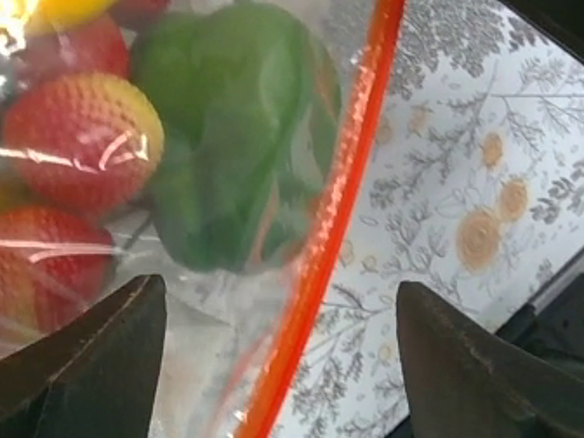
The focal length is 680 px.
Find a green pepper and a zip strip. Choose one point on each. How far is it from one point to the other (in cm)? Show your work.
Green pepper: pixel (242, 87), depth ≈ 20.8 cm
Zip strip: pixel (320, 258), depth ≈ 25.3 cm
Offset in the image plane ≈ 6.1 cm
Depth offset = 25.3 − 20.8 = 4.5 cm
Total distance = √(offset in the image plane² + depth offset²) = √(6.1² + 4.5²) = 7.6 cm
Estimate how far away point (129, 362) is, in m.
0.118
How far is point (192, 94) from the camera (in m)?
0.208
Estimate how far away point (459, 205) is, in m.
0.411
